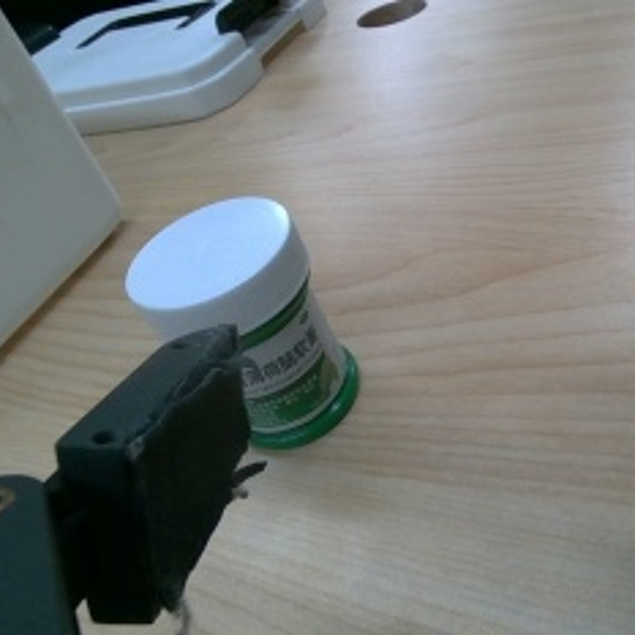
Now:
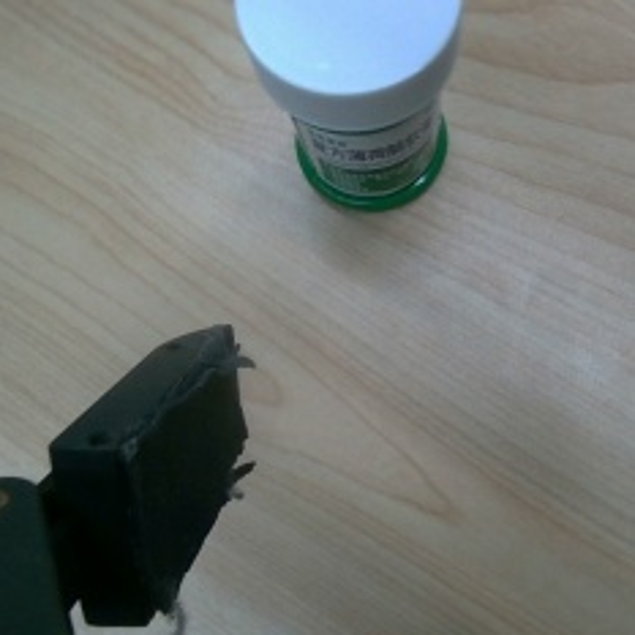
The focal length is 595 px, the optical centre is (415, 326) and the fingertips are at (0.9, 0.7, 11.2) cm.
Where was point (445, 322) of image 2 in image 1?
[389, 518]
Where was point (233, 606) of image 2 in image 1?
out of view
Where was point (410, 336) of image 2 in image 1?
[355, 546]
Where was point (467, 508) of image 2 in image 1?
out of view
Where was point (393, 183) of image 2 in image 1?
[308, 406]
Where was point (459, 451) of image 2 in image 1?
out of view
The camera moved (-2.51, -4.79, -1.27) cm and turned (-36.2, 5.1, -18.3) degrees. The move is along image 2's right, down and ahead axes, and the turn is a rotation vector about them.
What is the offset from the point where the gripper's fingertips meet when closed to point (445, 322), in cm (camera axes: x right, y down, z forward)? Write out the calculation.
In image 1: (389, 518)
Lens distortion: small
Corrected for the turn = (389, 518) rotated by (36.2, -5.1, 18.3) degrees = (336, 108)
Shift in y = 108 - 322 = -214 px
Pixels from centre = 108 - 326 = -218 px
Depth = (focal length · move down - pixels from centre · move ahead) / shift = (595 · (-4.79) - (-218) · (-1.27)) / (-214) = (-2850.05 - 276.86) / (-214) = -3126.91 / (-214) = 14.6 cm
Right of the camera = (x - centre x) · depth / focal length = (445 - 415) · 14.6 / 595 = 0.7 cm
Down from the camera = (y - centre y) · depth / focal length = (322 - 326) · 14.6 / 595 = -0.1 cm
Offset = (right, down, depth) - fingertips = (0.7, -0.1, 14.6) - (0.9, 0.7, 11.2) = (-0.2, -0.8, 3.4) cm
Between the fingers? no
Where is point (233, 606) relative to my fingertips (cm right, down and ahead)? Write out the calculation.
In image 1: out of view, so can't triangulate
Depth ≈ 13.4 cm
Right of the camera = (x - centre x) · depth / focal length = (233 - 415) · 13.4 / 595 = -4.1 cm
Down from the camera = (y - centre y) · depth / focal length = (606 - 326) · 13.4 / 595 = 6.3 cm
Offset = (right, down, depth) - fingertips = (-4.1, 6.3, 13.4) - (0.9, 0.7, 11.2) = (-5.0, 5.6, 2.2) cm
Between the fingers? no
